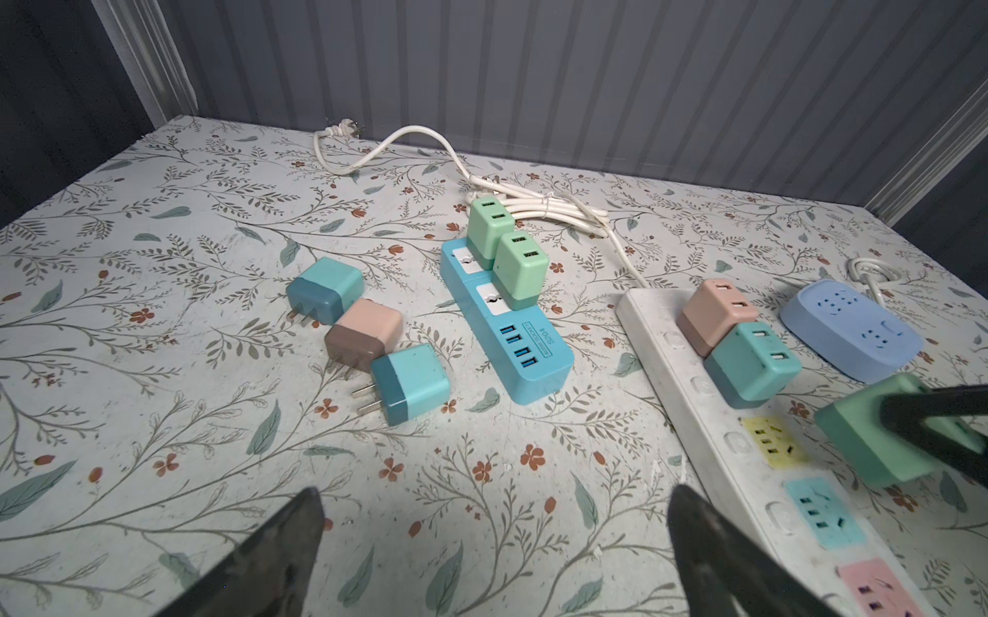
Of the mint-green cube-shaped charger plug located at [753, 365] and the teal plug located at [409, 376], the object located farther from the end-effector's fingertips is the mint-green cube-shaped charger plug.
For the mint-green cube-shaped charger plug located at [753, 365] to end up where the blue square socket box located at [862, 339] is, the camera-frame move is 7 inches to the right, 0 inches up and 4 inches forward.
